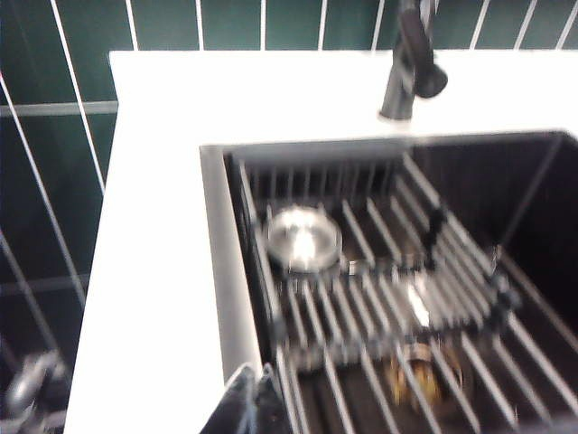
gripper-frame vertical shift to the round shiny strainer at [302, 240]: down: 149 millimetres
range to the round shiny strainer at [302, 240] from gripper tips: 336 millimetres
